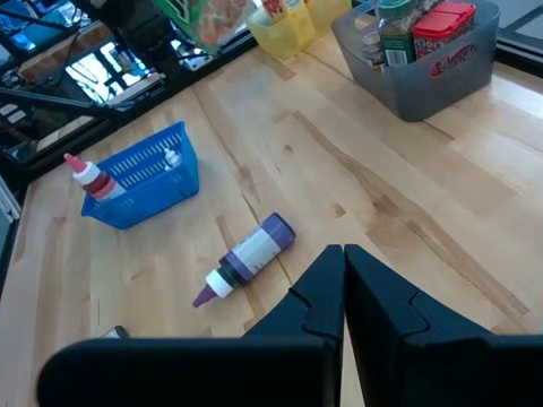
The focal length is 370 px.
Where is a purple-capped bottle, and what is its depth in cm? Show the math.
Pixel: (269, 239)
Opposite edges: (194, 305), (286, 224)
Size in pixels = √((286 − 194)² + (305 − 224)²) = 123 px
True size ≈ 12.0 cm
Depth = focal length × true size ÷ size in pixels = 370 × 12.0 ÷ 123 = 36.1 cm
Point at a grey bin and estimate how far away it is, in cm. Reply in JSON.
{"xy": [415, 92], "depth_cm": 40.3}
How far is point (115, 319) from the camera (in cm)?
40.4
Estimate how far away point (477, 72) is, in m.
0.41
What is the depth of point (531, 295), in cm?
27.3
